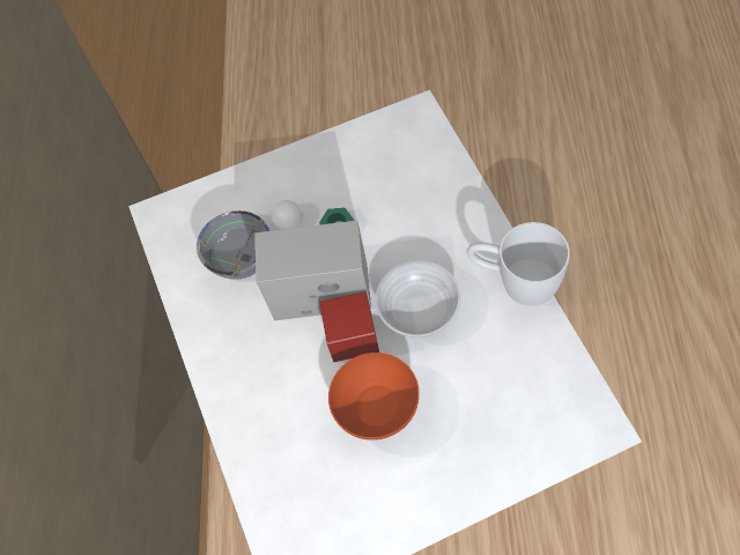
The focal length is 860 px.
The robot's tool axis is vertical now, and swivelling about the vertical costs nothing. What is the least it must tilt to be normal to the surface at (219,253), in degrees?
approx. 0°
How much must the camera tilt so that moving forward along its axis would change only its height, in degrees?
approx. 29°
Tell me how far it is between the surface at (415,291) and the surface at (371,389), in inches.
approx. 5.3 inches
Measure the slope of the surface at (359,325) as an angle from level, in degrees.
approx. 0°
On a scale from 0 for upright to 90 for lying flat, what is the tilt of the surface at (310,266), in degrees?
approx. 90°
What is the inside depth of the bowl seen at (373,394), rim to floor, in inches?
approx. 1.4 inches
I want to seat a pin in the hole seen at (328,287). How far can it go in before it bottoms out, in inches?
approx. 0.4 inches
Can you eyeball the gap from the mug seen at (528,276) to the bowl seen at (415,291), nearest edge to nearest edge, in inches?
approx. 1.2 inches
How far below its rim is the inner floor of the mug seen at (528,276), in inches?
approx. 2.8 inches
